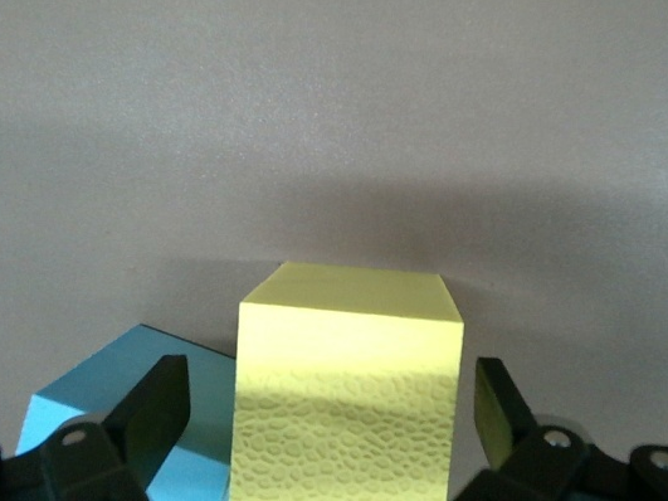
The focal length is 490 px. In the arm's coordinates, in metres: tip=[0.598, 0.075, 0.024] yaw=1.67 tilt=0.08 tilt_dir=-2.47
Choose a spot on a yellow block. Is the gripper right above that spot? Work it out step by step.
Yellow block: at (349, 361)
Where the gripper would land: (331, 388)
Offset right in the picture ≈ 0.009 m
Offset up in the picture ≈ 0.022 m
Picture right, in the arm's axes = (cos(yaw), sin(yaw)) = (cos(1.67), sin(1.67)) = (-0.099, 0.995)
Picture up, in the arm's axes = (-sin(yaw), cos(yaw)) = (-0.995, -0.099)
Move = offset right × picture right + offset up × picture up = 0.009 × (-0.099, 0.995) + 0.022 × (-0.995, -0.099) = (-0.023, 0.007) m
Target = tip + move = (0.598, 0.075) + (-0.023, 0.007) = (0.575, 0.082) m
Distance to move = √((-0.023)² + 0.007²) = 0.024 m
Lined up (within 0.02 m)? 0.024 ≥ 0.02, so no
